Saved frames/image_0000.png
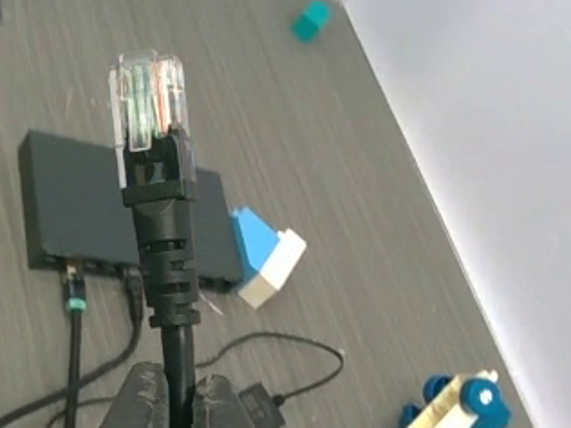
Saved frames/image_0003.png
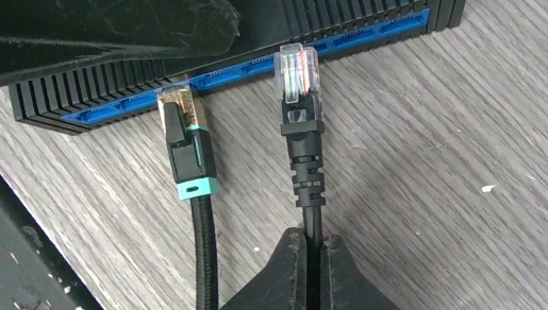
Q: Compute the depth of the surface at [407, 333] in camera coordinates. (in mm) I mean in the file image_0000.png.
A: The depth is 698 mm.
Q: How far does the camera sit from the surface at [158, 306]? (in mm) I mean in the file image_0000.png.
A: About 129 mm.
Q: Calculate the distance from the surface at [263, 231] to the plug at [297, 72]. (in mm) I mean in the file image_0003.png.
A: Roughly 55 mm in a straight line.
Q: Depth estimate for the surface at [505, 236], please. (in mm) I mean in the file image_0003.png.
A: 135 mm.
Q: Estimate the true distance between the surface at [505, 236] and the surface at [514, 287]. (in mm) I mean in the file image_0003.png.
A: Straight line: 16 mm.
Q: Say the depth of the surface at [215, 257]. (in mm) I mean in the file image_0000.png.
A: Close to 568 mm.
